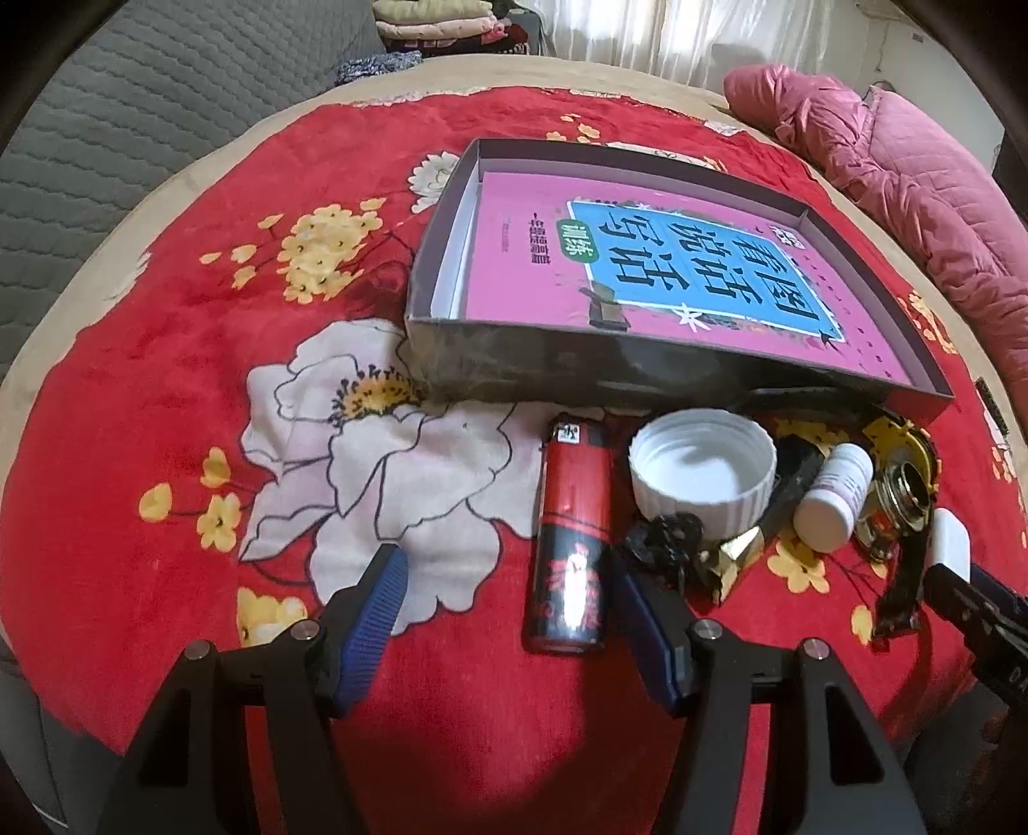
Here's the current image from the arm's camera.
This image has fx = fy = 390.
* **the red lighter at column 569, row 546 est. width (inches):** 1
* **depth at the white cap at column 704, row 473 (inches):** 5
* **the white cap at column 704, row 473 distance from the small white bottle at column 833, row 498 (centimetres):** 6
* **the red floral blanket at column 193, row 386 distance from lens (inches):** 5
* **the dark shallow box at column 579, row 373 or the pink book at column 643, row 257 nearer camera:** dark shallow box
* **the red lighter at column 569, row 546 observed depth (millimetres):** 113
